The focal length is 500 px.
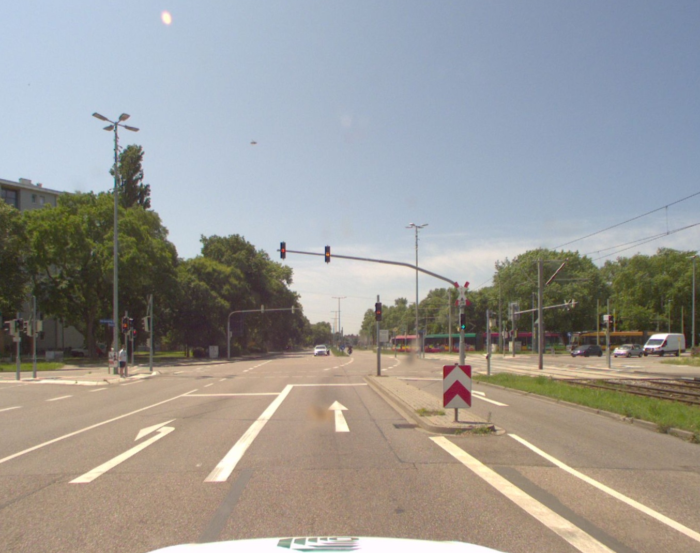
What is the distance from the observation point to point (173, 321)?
5554cm

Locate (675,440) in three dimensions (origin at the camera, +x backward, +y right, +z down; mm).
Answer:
(-8372, 5283, 2673)

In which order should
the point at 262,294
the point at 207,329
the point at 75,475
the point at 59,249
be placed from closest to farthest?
the point at 75,475 → the point at 59,249 → the point at 207,329 → the point at 262,294

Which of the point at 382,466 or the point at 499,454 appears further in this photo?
the point at 499,454

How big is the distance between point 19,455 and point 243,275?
54.6 metres

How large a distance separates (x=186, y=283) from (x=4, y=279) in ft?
56.1

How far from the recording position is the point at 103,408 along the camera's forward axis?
12.6 m

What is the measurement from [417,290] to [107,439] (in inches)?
1910

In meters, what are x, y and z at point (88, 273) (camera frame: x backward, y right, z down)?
(-49.84, -27.04, -0.33)

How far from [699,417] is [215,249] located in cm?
5896

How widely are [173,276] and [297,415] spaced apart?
47510 millimetres

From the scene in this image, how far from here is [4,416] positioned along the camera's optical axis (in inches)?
435

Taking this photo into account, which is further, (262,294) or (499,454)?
(262,294)

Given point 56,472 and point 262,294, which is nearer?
point 56,472

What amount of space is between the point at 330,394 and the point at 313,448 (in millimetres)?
7952

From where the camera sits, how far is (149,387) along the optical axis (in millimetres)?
18852

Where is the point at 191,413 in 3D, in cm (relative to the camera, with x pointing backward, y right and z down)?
(-1107, -373, 311)

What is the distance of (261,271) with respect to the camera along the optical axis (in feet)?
227

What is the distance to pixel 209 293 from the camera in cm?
5399

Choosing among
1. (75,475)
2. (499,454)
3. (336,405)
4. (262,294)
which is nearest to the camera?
(75,475)

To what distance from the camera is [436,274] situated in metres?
26.6

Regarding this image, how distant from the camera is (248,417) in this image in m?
10.2

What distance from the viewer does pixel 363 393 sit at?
15168 millimetres
